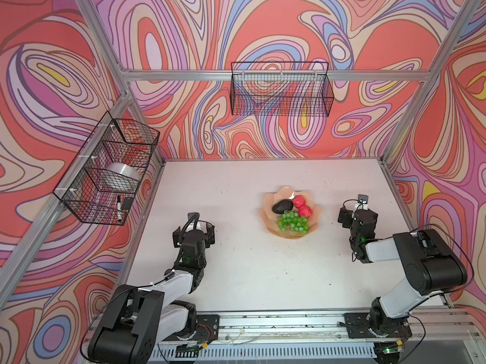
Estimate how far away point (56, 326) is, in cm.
63.0
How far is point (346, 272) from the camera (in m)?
0.867
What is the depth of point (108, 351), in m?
0.402
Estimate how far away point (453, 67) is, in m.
0.841
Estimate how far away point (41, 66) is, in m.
0.600
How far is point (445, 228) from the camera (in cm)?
86.7
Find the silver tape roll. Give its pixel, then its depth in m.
(128, 170), 0.750 m
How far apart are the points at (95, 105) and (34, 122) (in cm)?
24.7
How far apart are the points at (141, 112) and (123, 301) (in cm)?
84.4
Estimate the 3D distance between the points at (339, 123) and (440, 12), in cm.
50.2
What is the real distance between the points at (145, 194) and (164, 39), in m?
0.669
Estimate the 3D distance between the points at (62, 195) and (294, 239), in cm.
74.0
